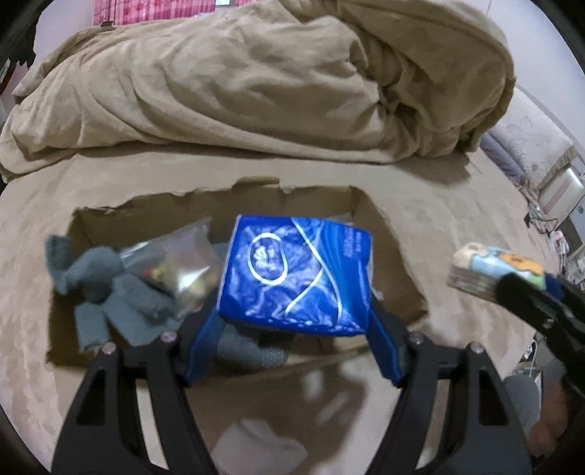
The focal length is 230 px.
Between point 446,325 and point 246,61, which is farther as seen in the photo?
point 246,61

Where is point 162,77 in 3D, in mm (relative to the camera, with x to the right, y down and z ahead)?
(-169, -211, 204)

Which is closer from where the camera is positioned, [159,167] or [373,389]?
[373,389]

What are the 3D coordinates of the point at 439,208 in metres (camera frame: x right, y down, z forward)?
(0.253, -0.047, 0.318)

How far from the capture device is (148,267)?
11.7 cm

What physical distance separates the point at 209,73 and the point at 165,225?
204 millimetres

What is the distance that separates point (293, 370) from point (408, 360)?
0.103 meters

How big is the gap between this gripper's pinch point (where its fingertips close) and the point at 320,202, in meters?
0.086

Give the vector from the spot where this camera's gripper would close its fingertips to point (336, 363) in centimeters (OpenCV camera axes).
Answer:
(3.7, 6.7, 2.6)

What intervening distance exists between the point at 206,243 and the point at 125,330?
0.079 metres

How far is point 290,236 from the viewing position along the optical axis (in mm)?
108

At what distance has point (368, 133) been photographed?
31.4 cm

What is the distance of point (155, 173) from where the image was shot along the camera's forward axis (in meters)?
0.244

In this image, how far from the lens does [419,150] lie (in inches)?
15.93

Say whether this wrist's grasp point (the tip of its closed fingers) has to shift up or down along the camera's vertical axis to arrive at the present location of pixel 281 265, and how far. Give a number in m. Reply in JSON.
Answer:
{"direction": "up", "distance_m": 0.022}

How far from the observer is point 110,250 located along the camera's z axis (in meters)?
0.115

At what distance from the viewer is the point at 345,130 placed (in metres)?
0.294

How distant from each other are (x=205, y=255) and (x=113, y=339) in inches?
3.42

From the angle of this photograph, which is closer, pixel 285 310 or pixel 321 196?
pixel 285 310

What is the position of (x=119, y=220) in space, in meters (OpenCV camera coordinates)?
(-0.135, -0.012, 0.139)

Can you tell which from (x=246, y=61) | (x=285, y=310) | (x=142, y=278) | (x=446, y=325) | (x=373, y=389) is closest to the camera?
(x=285, y=310)

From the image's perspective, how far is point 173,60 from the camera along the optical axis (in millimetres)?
197

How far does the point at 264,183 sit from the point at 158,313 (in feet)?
0.369

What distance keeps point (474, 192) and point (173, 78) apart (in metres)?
0.650

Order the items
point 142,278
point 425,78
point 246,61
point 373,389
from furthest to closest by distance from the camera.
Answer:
1. point 425,78
2. point 246,61
3. point 373,389
4. point 142,278

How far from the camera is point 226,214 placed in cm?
16.8

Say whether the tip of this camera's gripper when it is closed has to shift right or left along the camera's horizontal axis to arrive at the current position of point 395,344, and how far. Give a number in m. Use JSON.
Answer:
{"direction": "right", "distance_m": 0.039}
